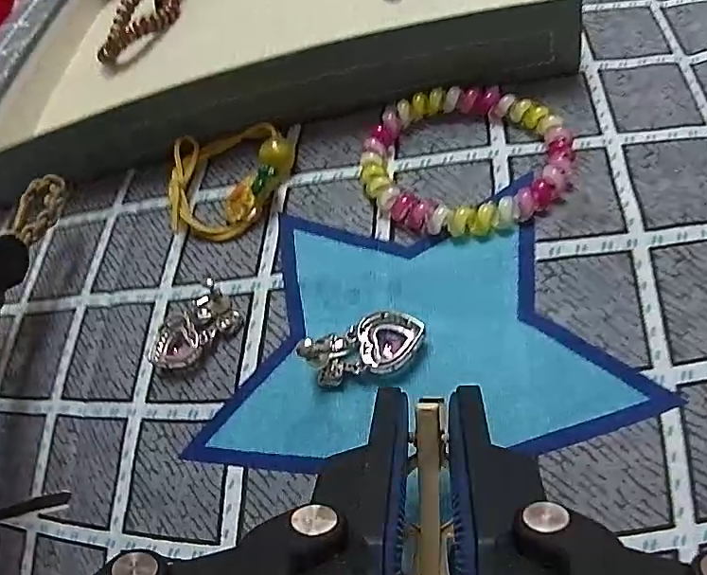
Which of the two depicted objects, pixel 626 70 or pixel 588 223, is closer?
pixel 588 223

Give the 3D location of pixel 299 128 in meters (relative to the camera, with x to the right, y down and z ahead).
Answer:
(-0.022, -0.063, 0.225)

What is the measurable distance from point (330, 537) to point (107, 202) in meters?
0.206

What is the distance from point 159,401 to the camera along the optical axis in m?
0.176

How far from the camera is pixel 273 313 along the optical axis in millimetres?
181

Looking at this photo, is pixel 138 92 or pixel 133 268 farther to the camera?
pixel 138 92

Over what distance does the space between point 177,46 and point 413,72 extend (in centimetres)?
15.2

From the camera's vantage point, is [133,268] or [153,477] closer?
[153,477]

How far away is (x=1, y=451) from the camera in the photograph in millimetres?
185

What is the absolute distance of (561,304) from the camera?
156mm

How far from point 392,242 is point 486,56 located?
0.078 metres

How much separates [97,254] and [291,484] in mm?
130

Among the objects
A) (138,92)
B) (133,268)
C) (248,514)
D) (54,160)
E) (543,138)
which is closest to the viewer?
(248,514)

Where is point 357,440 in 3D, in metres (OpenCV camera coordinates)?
(0.000, 0.041, 0.153)

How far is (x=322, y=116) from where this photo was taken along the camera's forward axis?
221 mm

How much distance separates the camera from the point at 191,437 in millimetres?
167

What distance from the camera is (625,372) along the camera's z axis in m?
0.140

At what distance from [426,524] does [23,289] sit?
0.195 m

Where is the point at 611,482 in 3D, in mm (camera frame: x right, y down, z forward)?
(62, 49, 127)

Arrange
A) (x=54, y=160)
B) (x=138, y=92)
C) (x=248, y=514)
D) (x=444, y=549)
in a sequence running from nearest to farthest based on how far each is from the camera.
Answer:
(x=444, y=549)
(x=248, y=514)
(x=54, y=160)
(x=138, y=92)

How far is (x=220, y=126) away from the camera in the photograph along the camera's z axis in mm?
223

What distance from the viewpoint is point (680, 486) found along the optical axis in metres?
0.120

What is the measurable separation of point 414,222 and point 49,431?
14.6 centimetres
